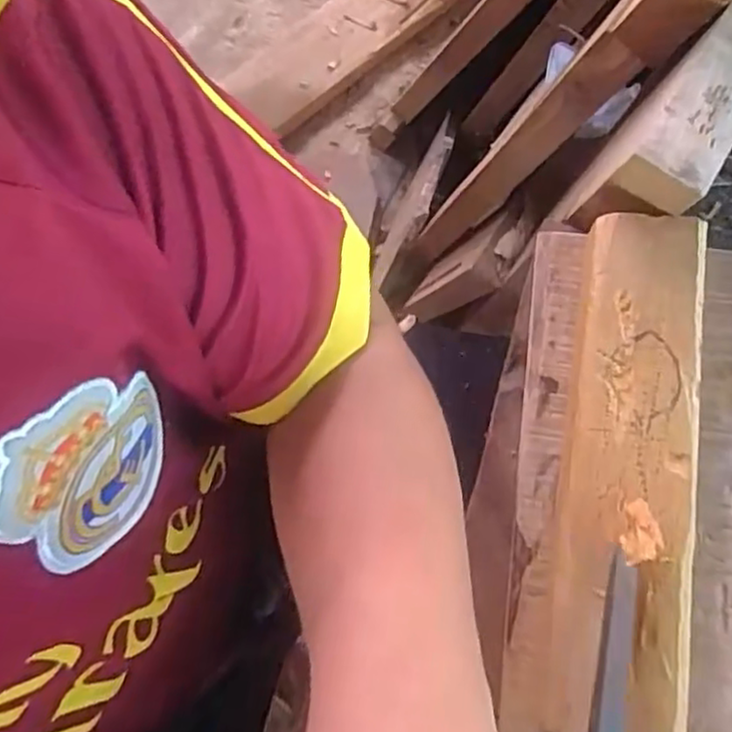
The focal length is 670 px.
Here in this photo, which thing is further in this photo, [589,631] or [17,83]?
[589,631]

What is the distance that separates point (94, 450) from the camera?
0.206 m

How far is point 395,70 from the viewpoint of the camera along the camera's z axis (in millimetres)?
1200

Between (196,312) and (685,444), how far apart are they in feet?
0.680

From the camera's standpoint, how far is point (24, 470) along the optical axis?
18.8 centimetres

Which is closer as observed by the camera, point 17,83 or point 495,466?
point 17,83

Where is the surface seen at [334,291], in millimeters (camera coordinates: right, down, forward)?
(-11, -33, 271)

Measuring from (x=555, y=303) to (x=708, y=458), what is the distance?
102 mm

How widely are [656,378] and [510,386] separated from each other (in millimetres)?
80

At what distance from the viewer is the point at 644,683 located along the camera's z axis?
0.279 meters

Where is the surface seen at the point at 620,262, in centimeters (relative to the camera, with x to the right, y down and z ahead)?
(12.3, -5.1, 30.9)

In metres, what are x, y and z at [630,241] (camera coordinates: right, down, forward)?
(0.129, -0.062, 0.309)

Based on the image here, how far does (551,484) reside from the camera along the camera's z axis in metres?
0.331

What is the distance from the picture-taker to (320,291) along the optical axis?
0.871 feet

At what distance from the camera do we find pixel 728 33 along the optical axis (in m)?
0.287

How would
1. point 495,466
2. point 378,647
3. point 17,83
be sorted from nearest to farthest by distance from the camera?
point 17,83 < point 378,647 < point 495,466

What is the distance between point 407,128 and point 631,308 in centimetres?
85.8

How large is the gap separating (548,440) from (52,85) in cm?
26.1

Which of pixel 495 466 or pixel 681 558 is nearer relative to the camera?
pixel 681 558

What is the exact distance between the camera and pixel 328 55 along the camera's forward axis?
1.159 m

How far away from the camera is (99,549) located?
232mm

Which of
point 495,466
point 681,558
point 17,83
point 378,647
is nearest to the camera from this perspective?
point 17,83
